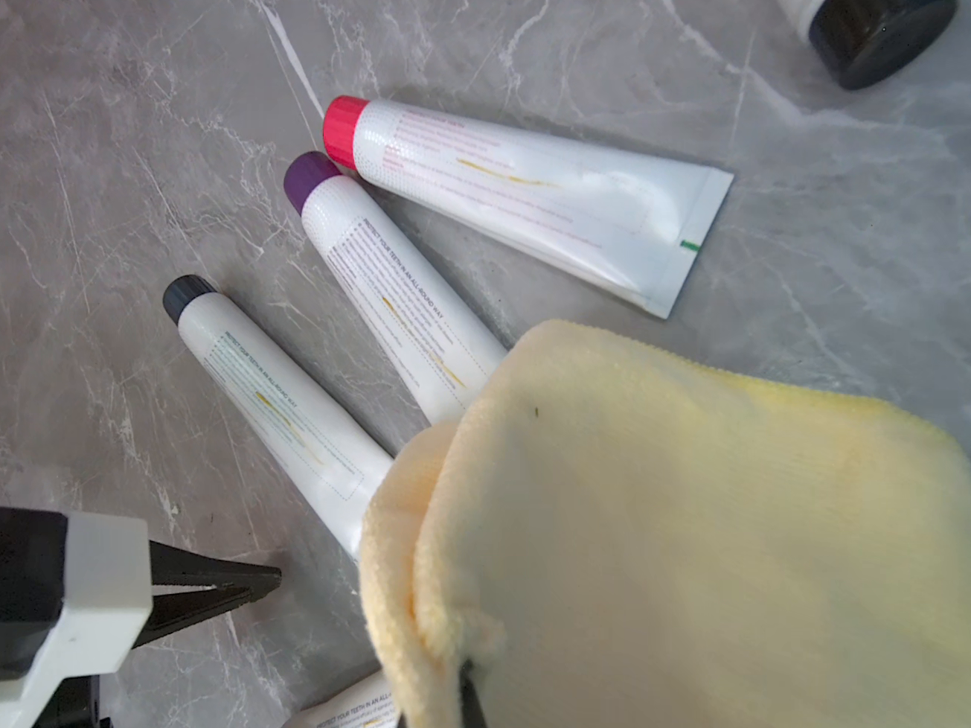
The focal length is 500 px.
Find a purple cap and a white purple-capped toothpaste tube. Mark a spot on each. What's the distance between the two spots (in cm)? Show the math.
Purple cap: at (311, 168), depth ≈ 22.5 cm
White purple-capped toothpaste tube: at (445, 351), depth ≈ 20.6 cm
Gap in the image plane ≈ 9.9 cm
Depth gap = 22.5 − 20.6 = 1.9 cm
Straight-line distance = √(gap in the image plane² + depth gap²) = √(9.9² + 1.9²) = 10.1 cm
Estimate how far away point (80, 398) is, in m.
0.359
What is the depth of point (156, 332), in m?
0.320
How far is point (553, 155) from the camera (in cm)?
18.5
